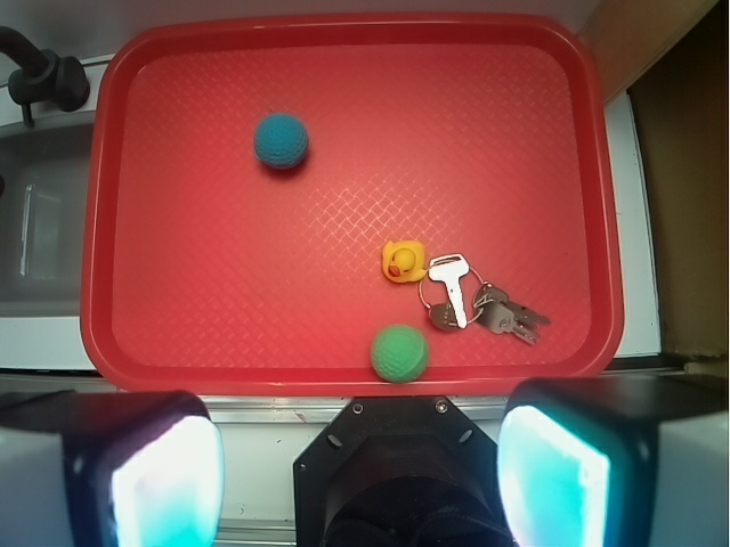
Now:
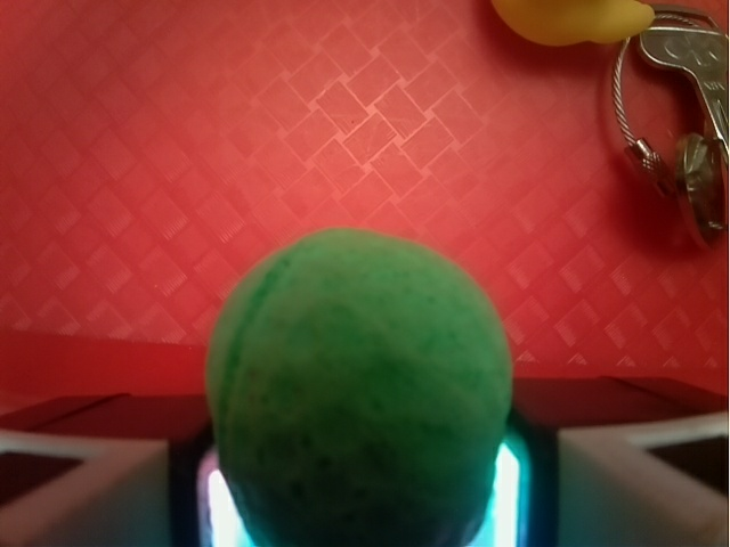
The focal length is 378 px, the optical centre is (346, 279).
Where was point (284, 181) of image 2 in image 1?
[333, 321]
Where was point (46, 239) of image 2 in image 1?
[270, 340]
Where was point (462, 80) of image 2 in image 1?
[378, 291]
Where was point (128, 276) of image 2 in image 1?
[294, 348]
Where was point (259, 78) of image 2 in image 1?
[325, 295]
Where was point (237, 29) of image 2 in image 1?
[318, 282]
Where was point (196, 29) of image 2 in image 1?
[308, 283]
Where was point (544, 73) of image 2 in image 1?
[401, 286]
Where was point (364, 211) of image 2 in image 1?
[354, 328]
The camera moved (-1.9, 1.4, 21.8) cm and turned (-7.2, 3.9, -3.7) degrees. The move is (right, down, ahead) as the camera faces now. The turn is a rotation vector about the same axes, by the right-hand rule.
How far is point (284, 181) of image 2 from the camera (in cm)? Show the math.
Match in image 1: (333, 321)
Lens distortion: small
With the camera's turn undone = (333, 321) rotated by (7.2, -3.9, 3.7) degrees = (306, 272)
Shift in y = 272 − 181 = 91 px
Pixels from centre = 272 − 279 = -7 px
Depth = (focal length × move down − pixels from centre × move ahead) ÷ shift = (378 × 1.4 − (-7) × 21.8) ÷ 91 = (529.2 − (-152.6)) ÷ 91 = 681.8 ÷ 91 = 7.5 cm
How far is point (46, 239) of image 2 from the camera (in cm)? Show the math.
Match in image 1: (270, 340)
Lens distortion: too large to triangulate
Depth ≈ 7.3 cm
